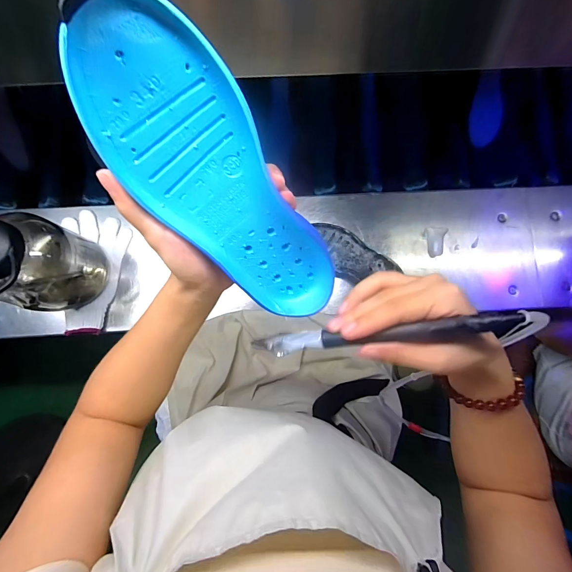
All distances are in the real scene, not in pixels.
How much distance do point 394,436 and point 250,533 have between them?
1.498 feet

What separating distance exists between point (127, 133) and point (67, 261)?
1.384ft

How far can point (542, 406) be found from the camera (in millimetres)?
816

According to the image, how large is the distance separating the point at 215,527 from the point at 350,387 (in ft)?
1.143

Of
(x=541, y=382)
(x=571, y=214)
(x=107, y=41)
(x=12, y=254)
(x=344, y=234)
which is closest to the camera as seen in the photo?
(x=107, y=41)

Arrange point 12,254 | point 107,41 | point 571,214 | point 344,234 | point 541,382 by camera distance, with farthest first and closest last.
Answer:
point 541,382 > point 571,214 > point 344,234 > point 12,254 > point 107,41

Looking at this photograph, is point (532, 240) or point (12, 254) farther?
point (532, 240)

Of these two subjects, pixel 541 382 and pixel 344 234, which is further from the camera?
pixel 541 382

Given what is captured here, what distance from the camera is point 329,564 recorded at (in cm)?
19.2

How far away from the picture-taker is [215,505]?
0.673 ft

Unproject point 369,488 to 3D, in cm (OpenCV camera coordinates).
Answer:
(6.0, 14.6, 23.4)

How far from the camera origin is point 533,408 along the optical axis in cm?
83.7

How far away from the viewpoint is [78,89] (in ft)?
0.521

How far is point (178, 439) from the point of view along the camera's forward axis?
27.4 cm

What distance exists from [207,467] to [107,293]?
429mm

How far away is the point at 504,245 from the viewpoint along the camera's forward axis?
634mm

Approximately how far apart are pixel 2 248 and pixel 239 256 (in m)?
0.335

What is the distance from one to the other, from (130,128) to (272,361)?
45.9cm

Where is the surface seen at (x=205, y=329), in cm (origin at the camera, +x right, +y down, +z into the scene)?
(-14.0, 7.5, 55.0)

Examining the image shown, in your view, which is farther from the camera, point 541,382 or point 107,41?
point 541,382

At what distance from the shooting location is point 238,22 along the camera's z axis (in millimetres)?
577

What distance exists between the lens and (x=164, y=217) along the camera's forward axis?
0.214 meters

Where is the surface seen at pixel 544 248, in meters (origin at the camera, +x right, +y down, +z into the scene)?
(0.512, -0.074, 0.639)
